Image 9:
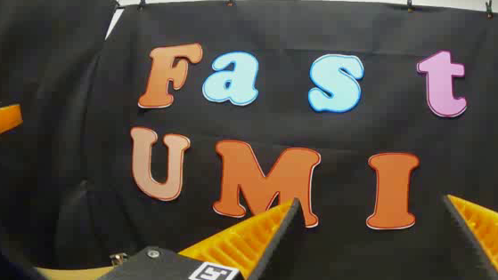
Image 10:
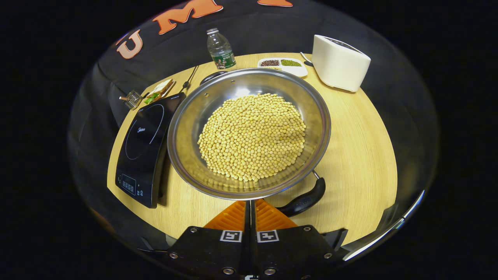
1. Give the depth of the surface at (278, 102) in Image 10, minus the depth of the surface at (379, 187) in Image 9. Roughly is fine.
-513 mm
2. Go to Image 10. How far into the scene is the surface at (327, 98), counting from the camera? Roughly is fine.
Approx. 242 mm
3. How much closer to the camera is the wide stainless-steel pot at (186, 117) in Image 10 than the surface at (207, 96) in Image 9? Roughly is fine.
699 mm
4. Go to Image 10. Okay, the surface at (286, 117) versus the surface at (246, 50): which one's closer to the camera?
The surface at (286, 117)
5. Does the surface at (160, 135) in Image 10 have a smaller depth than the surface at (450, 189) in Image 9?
Yes
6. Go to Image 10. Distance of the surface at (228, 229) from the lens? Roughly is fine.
Approx. 73 mm
